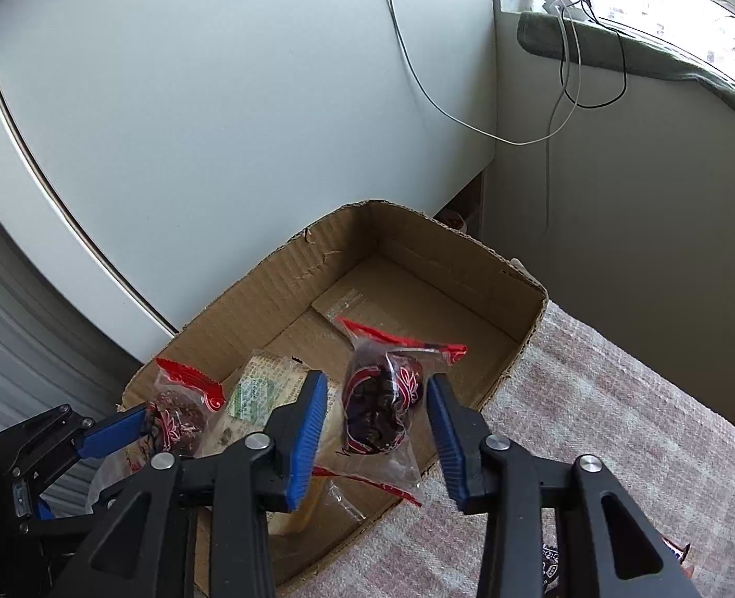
depth check: the point at column 161, row 205 beyond the point at column 169, row 82? Write 1 for yes and 0 for no.
1
From the camera's point of view, is the point at column 354, row 32 or the checked cloth at column 607, row 413 farther away? Reply in plain English.
I'd go with the point at column 354, row 32.
I need to know: is the box at column 476, row 293 nearer the camera than the point at column 624, row 327 is? Write 1 for yes and 0 for no.
1
